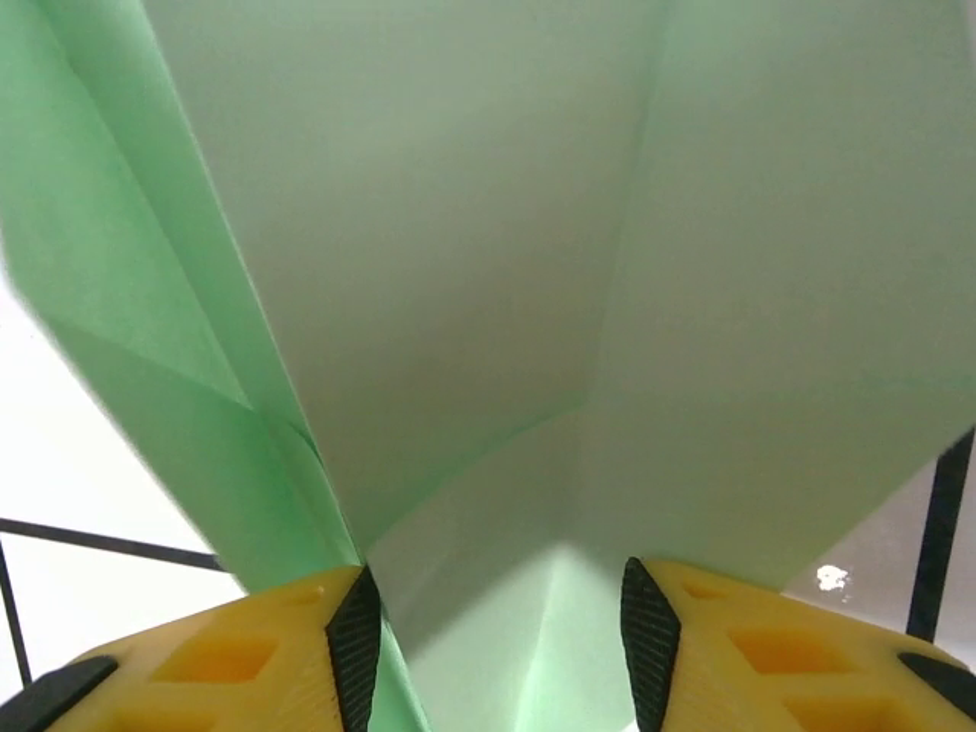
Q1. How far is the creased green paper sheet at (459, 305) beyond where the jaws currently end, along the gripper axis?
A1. 2.3 cm

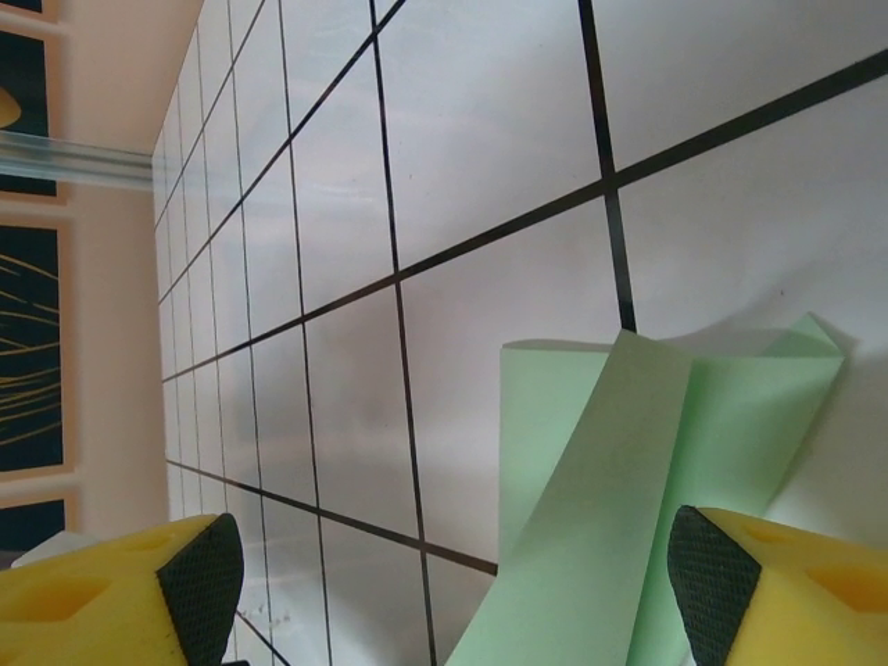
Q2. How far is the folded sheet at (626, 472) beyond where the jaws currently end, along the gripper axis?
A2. 2.1 cm

